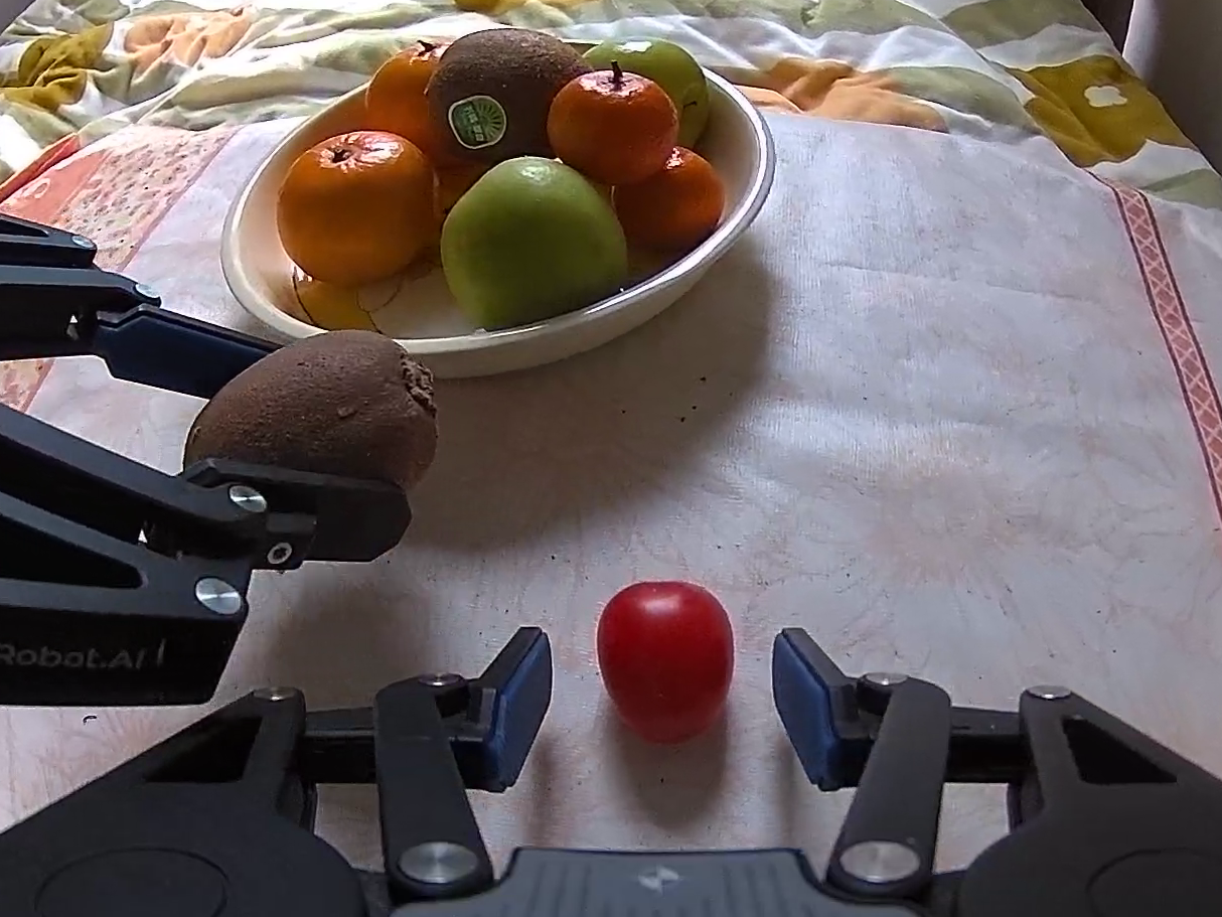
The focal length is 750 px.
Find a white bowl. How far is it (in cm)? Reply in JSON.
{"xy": [413, 309], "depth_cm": 24.0}
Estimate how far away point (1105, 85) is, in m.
0.654
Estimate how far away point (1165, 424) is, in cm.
21.3
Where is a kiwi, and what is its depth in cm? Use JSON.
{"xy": [491, 86], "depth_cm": 21.7}
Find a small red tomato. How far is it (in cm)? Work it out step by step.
Position in the image: (664, 640)
Edge pixels: (665, 582), (665, 742)
Size in the image = 742 − 582 = 160 px
Real size ≈ 3.5 cm
Distance from the camera = focal length × real size ÷ size in the image = 750 × 3.5 ÷ 160 = 16.4 cm
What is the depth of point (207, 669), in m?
0.089
